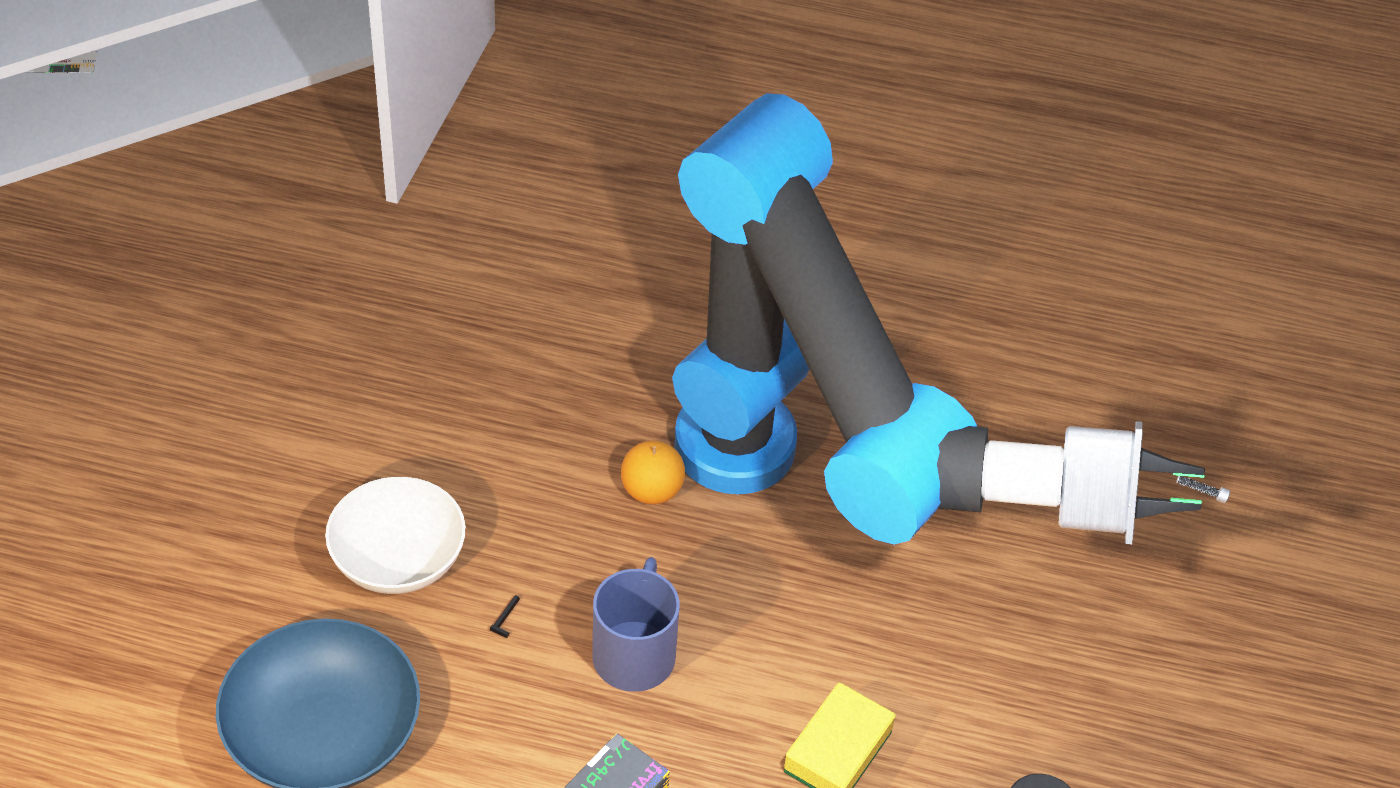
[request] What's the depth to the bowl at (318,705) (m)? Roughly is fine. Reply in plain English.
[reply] Seen from the camera, the bowl at (318,705) lies at a depth of 2.0 meters.
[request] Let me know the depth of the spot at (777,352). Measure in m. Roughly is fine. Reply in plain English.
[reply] The spot at (777,352) is at a depth of 2.0 meters.
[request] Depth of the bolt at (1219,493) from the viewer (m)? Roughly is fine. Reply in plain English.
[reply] From the lens, the bolt at (1219,493) is about 1.8 meters away.
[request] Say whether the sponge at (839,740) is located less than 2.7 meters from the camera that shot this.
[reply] yes
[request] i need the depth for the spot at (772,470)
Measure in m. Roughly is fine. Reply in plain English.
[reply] The range from the camera to the spot at (772,470) is 2.1 meters.
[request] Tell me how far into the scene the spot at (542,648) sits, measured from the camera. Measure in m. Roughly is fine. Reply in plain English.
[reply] In this image, the depth of the spot at (542,648) is roughly 2.0 meters.
